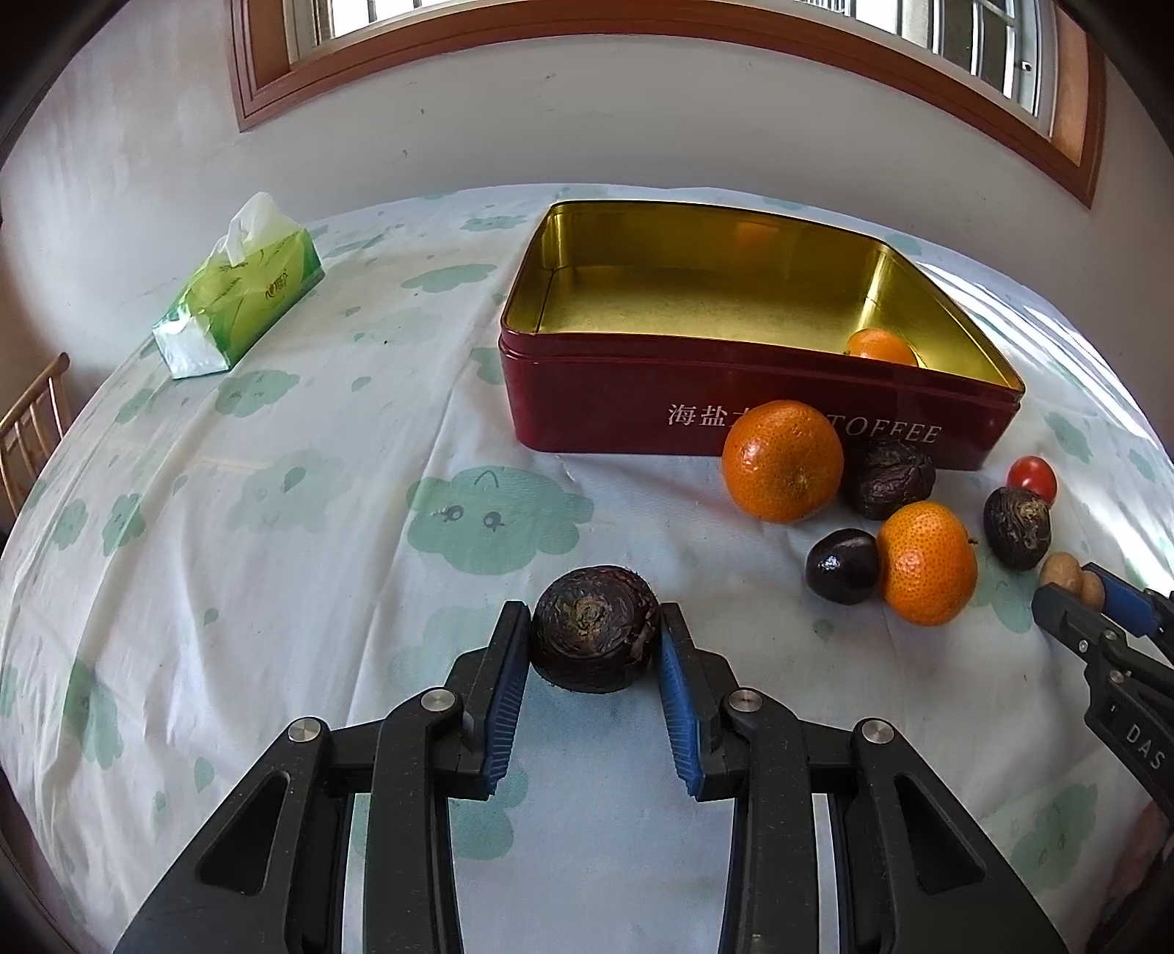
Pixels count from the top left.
Query: Is the claim 'the small black fruit at <845, 561> is nearer the camera than the green tissue pack' true?
Result: Yes.
Query: If the green tissue pack drifted to the left in the image and the small black fruit at <845, 561> didn't move, would the two get closer horizontally?
Result: No.
Query: If the arm picks up objects in order from the left of the image to the right, which does it grab first, the green tissue pack or the orange at <780, 455>?
Result: The green tissue pack.
Query: After a horizontal flip (left swapped with right), which half of the image would the small black fruit at <845, 561> be in, right or left?
Result: Left.
Query: Considering only the small black fruit at <845, 561> and the green tissue pack, is the green tissue pack in the background or the foreground?
Result: The background.
